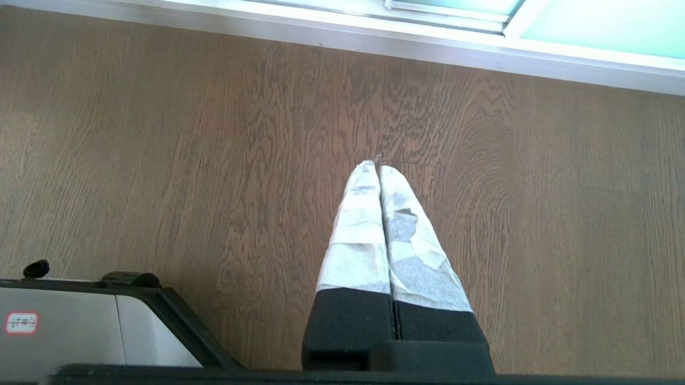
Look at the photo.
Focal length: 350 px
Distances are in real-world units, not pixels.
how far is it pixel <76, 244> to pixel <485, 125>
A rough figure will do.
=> roughly 82 cm
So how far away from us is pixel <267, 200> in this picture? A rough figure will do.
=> 65 cm or so.
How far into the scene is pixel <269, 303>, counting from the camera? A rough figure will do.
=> Close to 62 cm.
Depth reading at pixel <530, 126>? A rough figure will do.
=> About 70 cm from the camera.
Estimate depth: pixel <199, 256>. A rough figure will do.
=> Depth: 63 cm.
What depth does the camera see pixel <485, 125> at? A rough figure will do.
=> 70 cm from the camera.
